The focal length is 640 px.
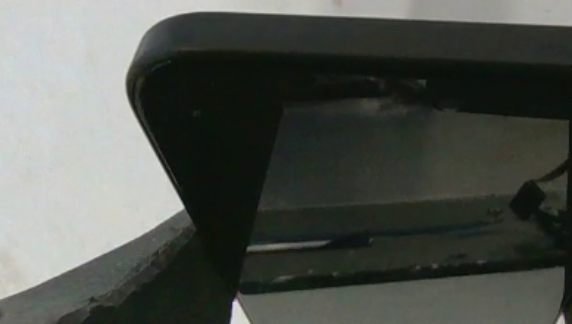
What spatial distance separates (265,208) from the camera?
10.7 cm

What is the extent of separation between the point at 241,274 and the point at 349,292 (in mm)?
23

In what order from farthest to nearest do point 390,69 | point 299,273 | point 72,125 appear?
point 72,125, point 299,273, point 390,69

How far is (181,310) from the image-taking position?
11.3 centimetres

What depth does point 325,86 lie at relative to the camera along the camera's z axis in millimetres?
80

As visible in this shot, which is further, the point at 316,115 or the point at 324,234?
the point at 324,234

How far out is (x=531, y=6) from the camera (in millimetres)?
238

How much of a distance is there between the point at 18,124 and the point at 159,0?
83 mm

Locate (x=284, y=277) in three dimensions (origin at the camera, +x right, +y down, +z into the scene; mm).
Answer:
(0, 23, 130)

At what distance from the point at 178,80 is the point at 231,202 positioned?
29 millimetres

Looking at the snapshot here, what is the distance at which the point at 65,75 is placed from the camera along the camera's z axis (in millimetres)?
291

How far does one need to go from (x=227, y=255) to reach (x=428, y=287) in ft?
0.133

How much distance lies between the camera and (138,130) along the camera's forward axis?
11.23 inches

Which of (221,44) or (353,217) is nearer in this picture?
(221,44)

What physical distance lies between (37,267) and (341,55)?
26.1 cm

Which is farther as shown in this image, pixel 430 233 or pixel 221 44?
pixel 430 233

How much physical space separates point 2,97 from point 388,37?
26.1cm

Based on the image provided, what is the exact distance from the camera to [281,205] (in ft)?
0.348

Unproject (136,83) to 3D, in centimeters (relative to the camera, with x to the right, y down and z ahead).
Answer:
(-1.9, -1.0, 8.5)

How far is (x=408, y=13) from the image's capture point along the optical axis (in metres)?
0.251

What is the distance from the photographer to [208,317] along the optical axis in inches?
5.00

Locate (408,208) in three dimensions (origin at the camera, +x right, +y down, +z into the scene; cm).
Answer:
(2.0, 0.8, 10.2)

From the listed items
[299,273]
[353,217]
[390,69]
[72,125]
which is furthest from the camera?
[72,125]
